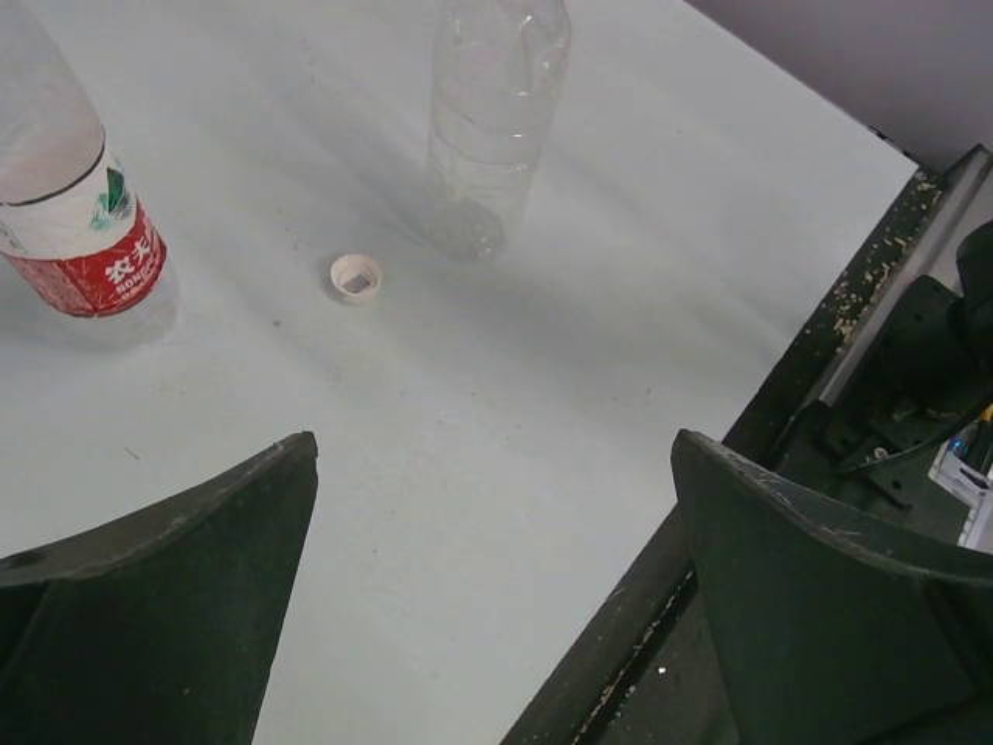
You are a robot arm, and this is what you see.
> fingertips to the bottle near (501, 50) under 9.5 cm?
no
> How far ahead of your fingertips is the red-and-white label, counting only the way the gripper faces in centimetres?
12.8
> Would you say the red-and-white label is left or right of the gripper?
left
